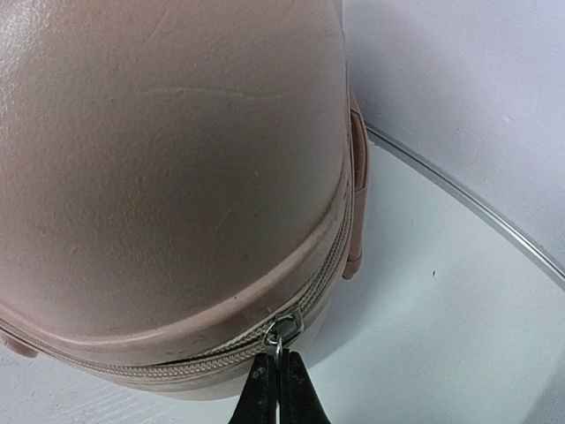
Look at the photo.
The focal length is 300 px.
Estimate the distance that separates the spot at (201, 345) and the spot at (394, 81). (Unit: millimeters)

387

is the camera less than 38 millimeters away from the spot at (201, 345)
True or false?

false

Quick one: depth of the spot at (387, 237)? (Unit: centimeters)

26.2

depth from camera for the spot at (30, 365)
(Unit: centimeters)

17.8

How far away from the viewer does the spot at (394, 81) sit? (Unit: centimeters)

35.1

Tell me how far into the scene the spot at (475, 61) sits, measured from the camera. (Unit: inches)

9.6

